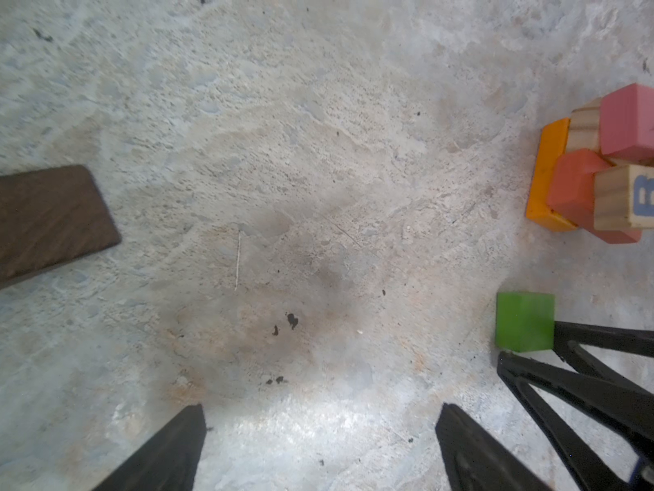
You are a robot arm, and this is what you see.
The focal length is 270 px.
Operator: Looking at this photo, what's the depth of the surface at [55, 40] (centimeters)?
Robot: 10.2 cm.
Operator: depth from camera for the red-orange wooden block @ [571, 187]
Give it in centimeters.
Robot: 15.4 cm.
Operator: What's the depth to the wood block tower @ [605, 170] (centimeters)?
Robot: 14.8 cm.
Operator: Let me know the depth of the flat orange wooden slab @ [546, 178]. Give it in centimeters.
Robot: 17.2 cm.
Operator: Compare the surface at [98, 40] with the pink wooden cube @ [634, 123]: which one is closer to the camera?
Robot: The surface at [98, 40].
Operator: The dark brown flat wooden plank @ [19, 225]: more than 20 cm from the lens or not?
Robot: Nope.
